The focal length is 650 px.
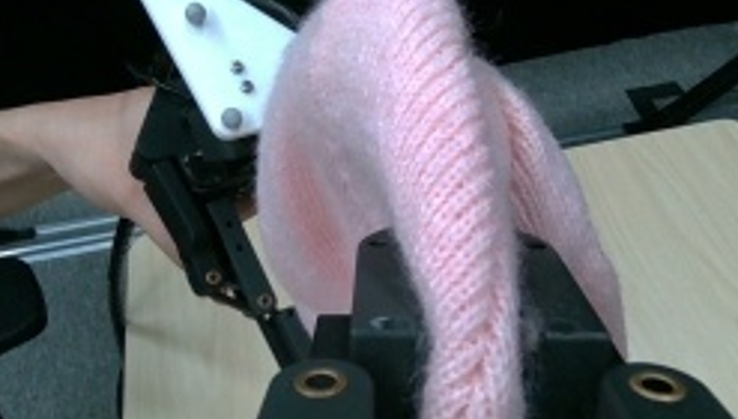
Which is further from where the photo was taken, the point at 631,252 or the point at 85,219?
the point at 85,219

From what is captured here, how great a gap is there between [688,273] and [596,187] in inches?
4.45

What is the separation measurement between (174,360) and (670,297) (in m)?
0.404

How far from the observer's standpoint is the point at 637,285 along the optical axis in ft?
1.745

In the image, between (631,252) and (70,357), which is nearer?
(631,252)

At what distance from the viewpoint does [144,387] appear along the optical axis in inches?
19.80

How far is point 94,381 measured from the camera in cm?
119.6

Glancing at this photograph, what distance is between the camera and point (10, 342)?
0.497 metres

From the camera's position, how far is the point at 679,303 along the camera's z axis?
1.701 feet

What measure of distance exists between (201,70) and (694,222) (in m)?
0.485

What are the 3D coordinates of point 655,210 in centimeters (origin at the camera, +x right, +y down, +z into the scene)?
(25.8, 0.1, 57.7)

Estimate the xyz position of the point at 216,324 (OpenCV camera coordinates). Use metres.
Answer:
(-0.124, 0.094, 0.532)

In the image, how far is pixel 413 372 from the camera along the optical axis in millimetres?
75

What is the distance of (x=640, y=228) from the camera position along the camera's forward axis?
56.6 centimetres

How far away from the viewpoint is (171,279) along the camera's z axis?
0.561 m

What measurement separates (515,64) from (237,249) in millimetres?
1490

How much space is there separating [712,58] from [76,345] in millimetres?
1630

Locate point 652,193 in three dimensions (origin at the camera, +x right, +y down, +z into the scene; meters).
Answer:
(0.261, -0.015, 0.590)

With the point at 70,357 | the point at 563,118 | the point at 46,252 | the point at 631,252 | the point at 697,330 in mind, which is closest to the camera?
the point at 697,330

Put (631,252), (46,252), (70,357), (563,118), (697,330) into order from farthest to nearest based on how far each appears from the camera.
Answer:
(563,118) > (46,252) > (70,357) > (631,252) > (697,330)

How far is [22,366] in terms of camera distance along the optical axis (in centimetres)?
122.2

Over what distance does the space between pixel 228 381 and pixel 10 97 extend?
0.988 metres
